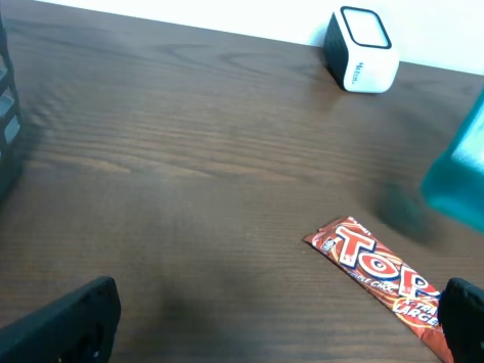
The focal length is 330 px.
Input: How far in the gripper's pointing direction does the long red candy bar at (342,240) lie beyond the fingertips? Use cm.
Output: 16.1 cm.
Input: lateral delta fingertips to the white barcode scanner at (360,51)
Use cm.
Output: 11.6 cm to the right.
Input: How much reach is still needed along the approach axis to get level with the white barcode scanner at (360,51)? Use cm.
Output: 42.5 cm.
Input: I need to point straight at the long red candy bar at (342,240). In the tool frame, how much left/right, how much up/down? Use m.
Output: 0.055 m to the right, 0.099 m down.
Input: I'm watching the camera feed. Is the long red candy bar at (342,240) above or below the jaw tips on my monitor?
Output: Above.
